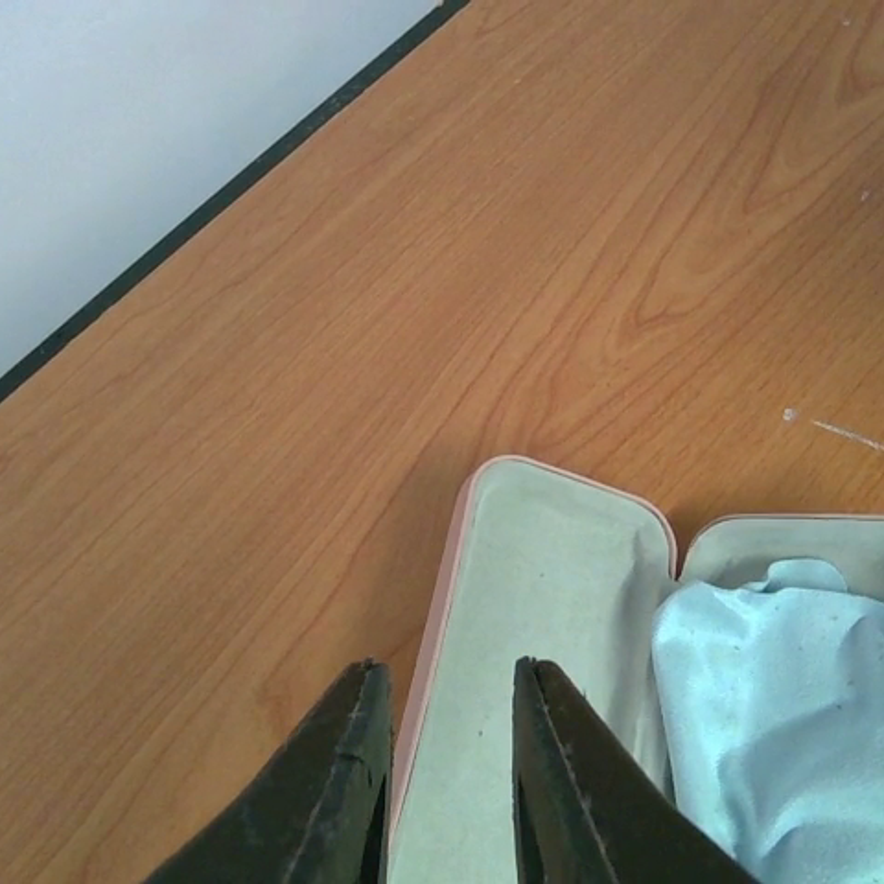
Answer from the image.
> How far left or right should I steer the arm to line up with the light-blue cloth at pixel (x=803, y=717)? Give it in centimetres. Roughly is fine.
9 centimetres right
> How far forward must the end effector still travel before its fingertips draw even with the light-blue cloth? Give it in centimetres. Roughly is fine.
about 7 centimetres
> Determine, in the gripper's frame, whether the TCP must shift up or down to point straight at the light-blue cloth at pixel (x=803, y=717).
down
